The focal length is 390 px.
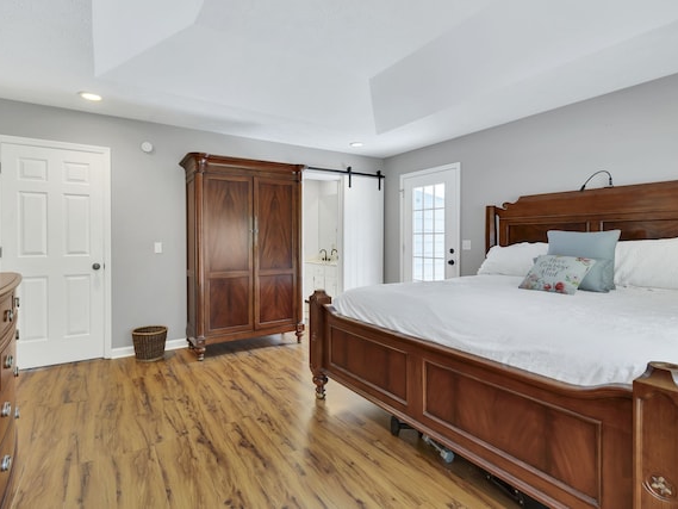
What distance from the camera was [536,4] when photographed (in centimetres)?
242

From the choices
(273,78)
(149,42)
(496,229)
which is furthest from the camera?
(496,229)

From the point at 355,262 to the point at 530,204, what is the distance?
93.5 inches

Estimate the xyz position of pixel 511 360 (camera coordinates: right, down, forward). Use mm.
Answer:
(699, 430, 1589)

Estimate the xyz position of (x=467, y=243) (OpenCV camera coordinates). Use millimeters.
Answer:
(1453, -121, 4425)

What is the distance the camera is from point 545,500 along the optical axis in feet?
4.74

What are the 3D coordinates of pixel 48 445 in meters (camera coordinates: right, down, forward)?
(-1.63, 1.07, 2.12)

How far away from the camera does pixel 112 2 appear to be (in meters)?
2.29

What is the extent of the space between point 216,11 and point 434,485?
2988 millimetres

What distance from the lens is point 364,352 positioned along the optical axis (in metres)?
2.42

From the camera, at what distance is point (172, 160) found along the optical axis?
4.00 metres

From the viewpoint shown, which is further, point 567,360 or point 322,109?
point 322,109

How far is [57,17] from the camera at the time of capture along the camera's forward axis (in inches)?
85.1

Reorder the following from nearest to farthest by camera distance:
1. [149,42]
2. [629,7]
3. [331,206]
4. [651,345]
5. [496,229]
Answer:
[651,345], [629,7], [149,42], [496,229], [331,206]

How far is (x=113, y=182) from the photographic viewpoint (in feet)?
12.2

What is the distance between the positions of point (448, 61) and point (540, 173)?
4.83ft

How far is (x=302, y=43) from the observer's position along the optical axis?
2792mm

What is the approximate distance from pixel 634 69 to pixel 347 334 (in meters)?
2.75

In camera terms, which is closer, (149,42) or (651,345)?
(651,345)

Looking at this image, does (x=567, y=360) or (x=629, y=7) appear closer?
(x=567, y=360)

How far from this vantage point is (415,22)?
260cm

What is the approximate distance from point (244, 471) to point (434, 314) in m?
1.23

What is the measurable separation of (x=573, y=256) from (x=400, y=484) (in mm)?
1886
